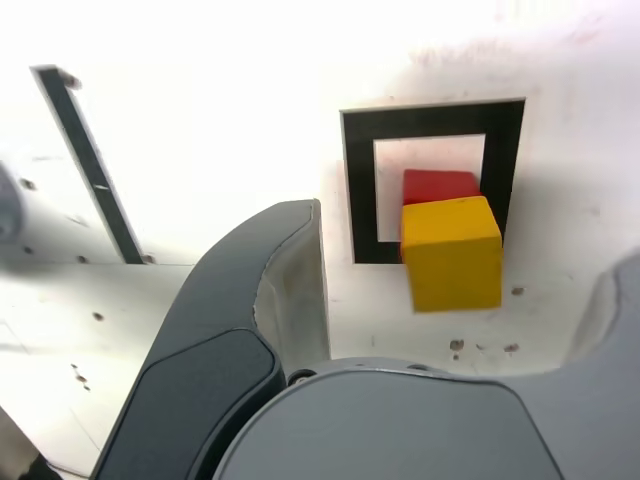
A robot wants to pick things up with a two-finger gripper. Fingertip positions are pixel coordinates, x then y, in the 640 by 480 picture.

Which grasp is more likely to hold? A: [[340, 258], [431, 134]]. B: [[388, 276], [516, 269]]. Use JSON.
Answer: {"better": "B", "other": "slips"}

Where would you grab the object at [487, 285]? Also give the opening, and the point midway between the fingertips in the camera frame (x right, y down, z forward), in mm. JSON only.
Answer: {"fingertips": [[383, 244], [514, 235]], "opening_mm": 65, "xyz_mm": [68, 0, 204]}

